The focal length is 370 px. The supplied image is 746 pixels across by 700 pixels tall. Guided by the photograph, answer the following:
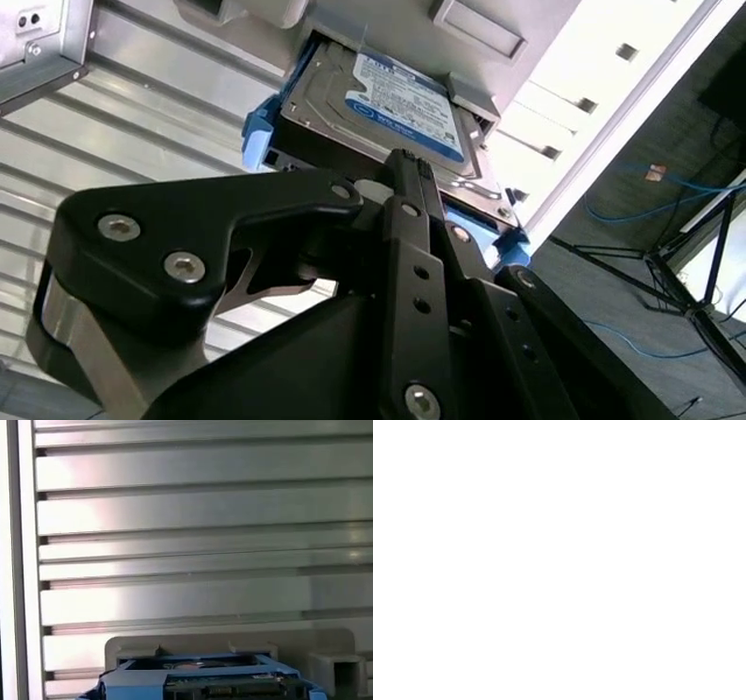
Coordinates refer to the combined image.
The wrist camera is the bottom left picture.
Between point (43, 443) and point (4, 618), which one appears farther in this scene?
point (43, 443)

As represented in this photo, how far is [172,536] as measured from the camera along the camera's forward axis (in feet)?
1.099

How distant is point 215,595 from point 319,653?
0.338 ft

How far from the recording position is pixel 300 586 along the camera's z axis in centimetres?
32.8

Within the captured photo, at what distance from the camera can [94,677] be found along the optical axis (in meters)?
0.318

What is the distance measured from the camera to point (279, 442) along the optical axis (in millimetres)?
346

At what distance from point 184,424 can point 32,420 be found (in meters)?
0.136

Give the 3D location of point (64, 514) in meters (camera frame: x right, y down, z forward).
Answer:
(-0.108, -0.040, 0.338)

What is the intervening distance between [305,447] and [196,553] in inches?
5.46

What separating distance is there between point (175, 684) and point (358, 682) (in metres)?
0.174

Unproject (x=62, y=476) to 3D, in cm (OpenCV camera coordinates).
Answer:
(-11.0, -7.4, 34.3)

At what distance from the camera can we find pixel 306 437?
1.139ft

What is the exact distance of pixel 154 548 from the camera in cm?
33.4

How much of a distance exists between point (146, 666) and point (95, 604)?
3.81 inches

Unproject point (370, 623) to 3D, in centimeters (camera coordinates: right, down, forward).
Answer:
(16.5, 5.6, 32.3)

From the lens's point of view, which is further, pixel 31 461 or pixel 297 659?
pixel 31 461

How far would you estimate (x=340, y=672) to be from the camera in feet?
0.953

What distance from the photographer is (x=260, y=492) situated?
34.0cm

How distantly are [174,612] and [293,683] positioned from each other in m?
0.167

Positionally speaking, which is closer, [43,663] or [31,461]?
[43,663]

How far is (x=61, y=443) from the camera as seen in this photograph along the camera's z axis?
347 millimetres
